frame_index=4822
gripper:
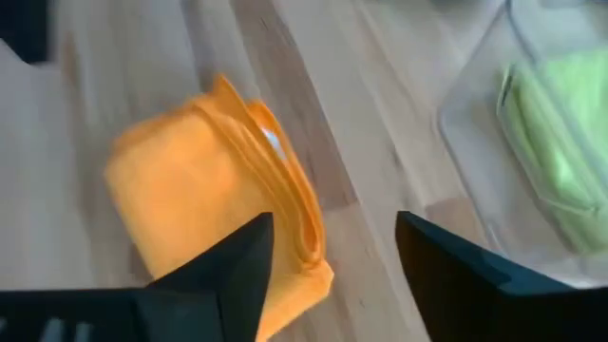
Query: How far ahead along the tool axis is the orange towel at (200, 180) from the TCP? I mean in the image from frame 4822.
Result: 93 mm.
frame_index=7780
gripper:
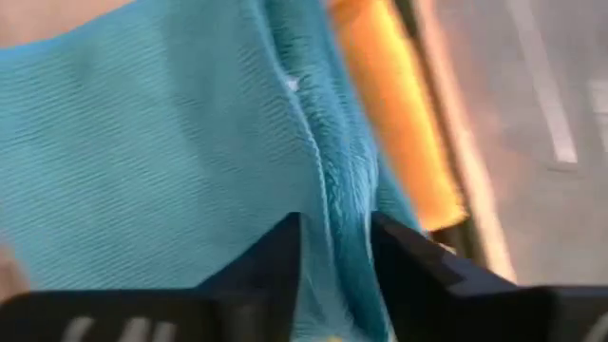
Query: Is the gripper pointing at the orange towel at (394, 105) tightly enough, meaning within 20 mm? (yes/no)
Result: No.
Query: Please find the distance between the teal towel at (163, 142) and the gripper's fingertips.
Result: 73 mm.
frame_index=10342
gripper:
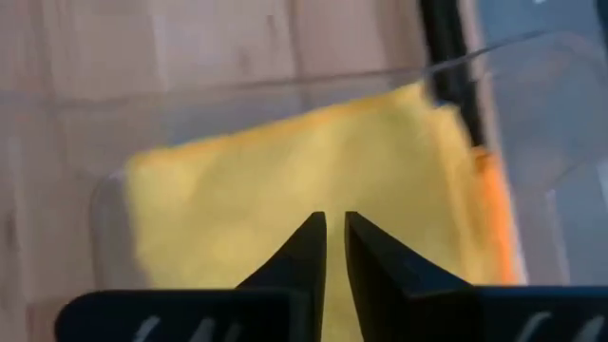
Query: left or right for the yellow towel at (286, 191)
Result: Left.
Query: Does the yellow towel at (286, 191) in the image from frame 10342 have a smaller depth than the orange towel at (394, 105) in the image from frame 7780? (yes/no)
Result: No.
